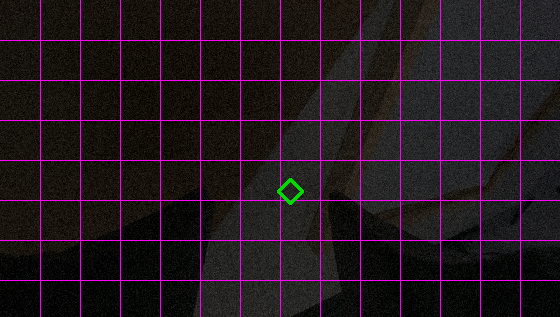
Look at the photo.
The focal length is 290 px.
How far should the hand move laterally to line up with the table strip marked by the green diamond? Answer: right by 0.6 inches
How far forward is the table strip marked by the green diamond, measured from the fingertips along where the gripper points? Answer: approx. 2.1 inches
